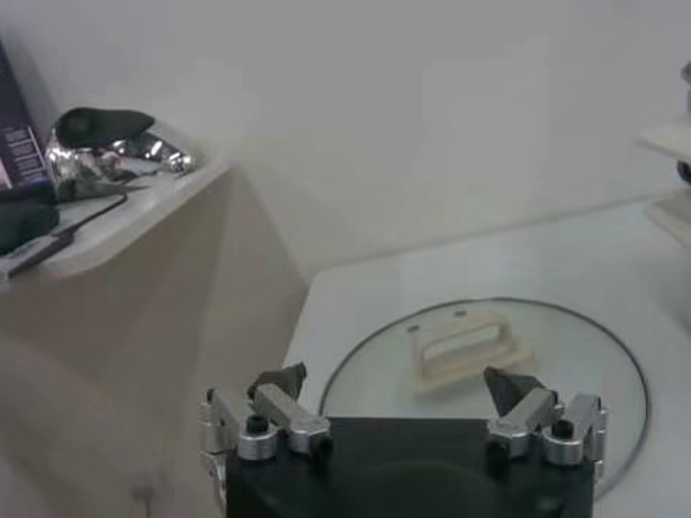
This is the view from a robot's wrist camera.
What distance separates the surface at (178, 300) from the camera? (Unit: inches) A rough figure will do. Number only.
31

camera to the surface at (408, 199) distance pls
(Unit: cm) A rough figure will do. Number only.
67

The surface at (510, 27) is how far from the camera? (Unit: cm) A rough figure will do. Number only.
56

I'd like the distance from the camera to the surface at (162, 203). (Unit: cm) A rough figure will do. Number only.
50

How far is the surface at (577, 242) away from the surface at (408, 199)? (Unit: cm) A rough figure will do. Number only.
24

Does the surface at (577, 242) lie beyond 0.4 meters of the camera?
yes

